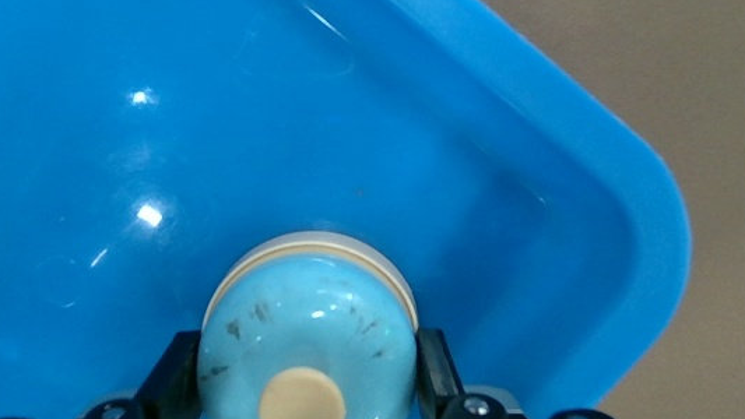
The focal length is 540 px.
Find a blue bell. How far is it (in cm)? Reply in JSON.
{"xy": [308, 362], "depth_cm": 12.7}
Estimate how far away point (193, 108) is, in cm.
16.0
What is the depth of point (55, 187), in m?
0.163
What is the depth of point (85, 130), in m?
0.161
